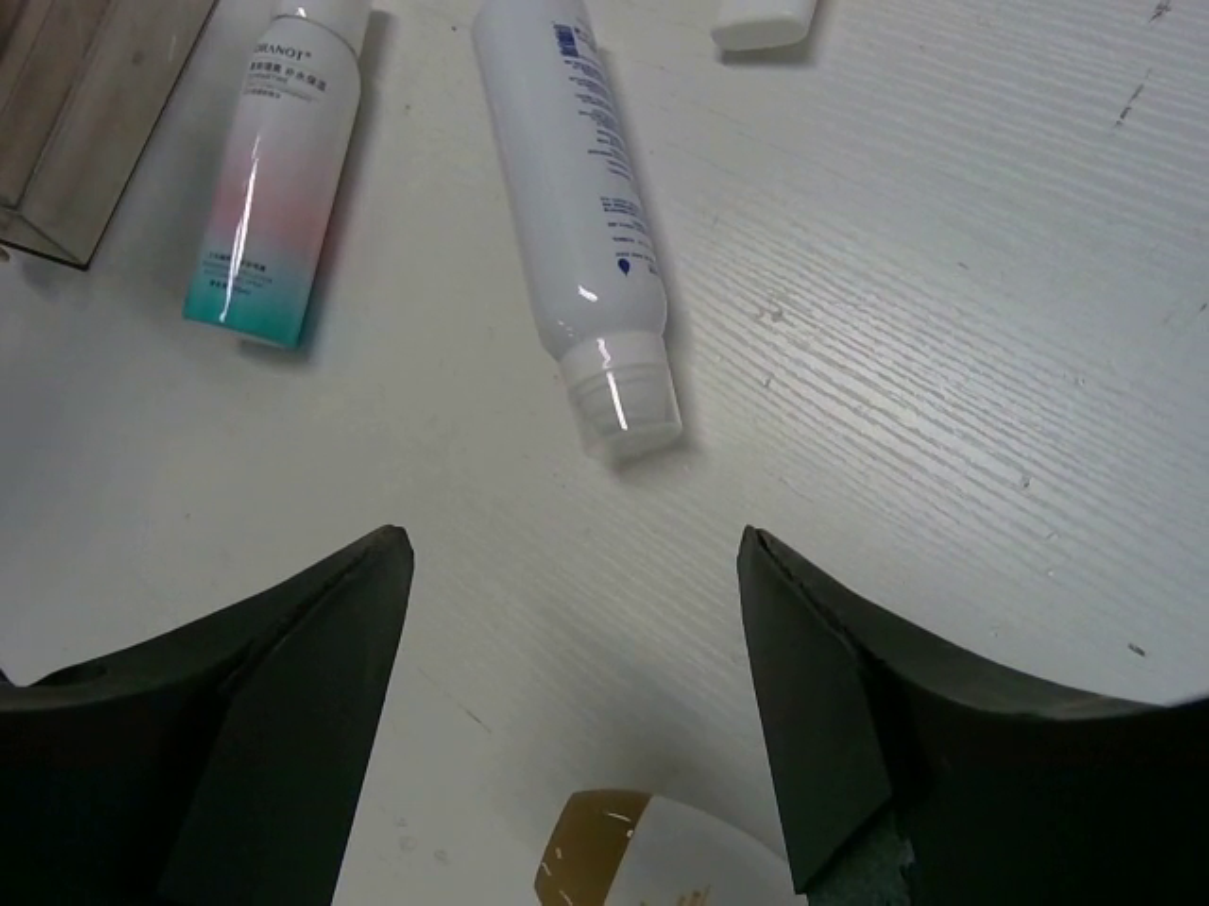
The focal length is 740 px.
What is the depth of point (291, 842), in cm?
9.7
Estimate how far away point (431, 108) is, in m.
0.308
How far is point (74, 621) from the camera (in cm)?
35.8
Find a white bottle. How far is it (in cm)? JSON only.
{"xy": [597, 297], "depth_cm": 22.6}
